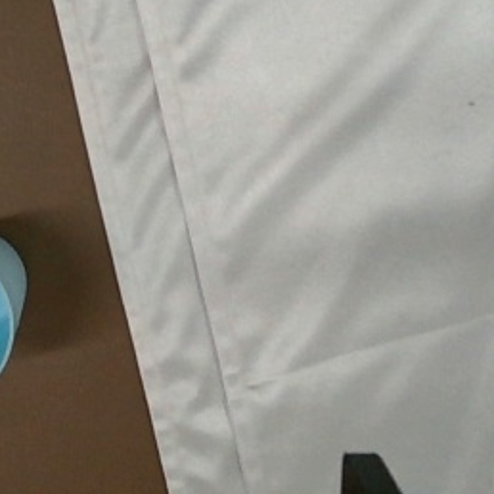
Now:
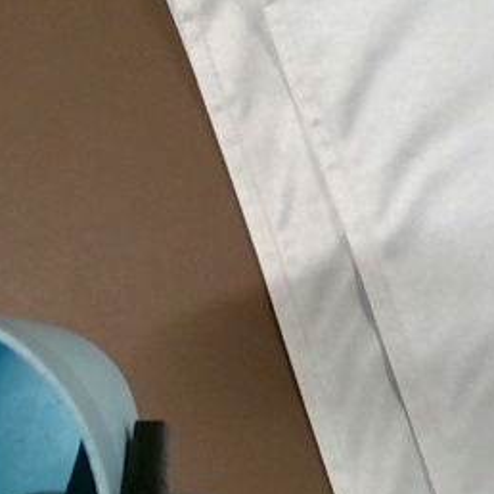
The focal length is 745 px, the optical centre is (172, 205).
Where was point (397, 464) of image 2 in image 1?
[171, 256]
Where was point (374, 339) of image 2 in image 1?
[164, 151]
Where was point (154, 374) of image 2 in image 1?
out of view
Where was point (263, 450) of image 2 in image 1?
[59, 237]
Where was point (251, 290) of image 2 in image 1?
[61, 96]
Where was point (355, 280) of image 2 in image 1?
[153, 96]
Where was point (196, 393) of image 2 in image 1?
[4, 184]
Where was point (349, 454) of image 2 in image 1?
[132, 246]
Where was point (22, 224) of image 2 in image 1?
out of view
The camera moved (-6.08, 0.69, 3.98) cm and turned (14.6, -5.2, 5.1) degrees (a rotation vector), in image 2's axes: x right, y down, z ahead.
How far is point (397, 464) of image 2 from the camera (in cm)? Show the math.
Match in image 1: (171, 256)
Lens distortion: small
With the camera's turn undone = (171, 256) rotated by (-14.6, 5.2, -5.1) degrees = (254, 452)
Disparity in x = 254 − 397 = -143 px
Pixels from centre = 254 − 172 = 82 px
Depth = (focal length × move right − pixels from centre × move ahead) / disparity = (745 × (-6.08) − 82 × 3.98) / (-143) = (-4529.6 − 326.36) / (-143) = -4855.96 / (-143) = 34.0 cm
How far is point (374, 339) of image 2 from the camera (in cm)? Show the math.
Match in image 1: (164, 151)
Lens distortion: small
With the camera's turn undone = (164, 151) rotated by (-14.6, 5.2, -5.1) degrees = (236, 340)
Disparity in x = 236 − 374 = -138 px
Pixels from centre = 236 − 172 = 64 px
Depth = (focal length × move right − pixels from centre × move ahead) / disparity = (745 × (-6.08) − 64 × 3.98) / (-138) = (-4529.6 − 254.72) / (-138) = -4784.32 / (-138) = 34.7 cm
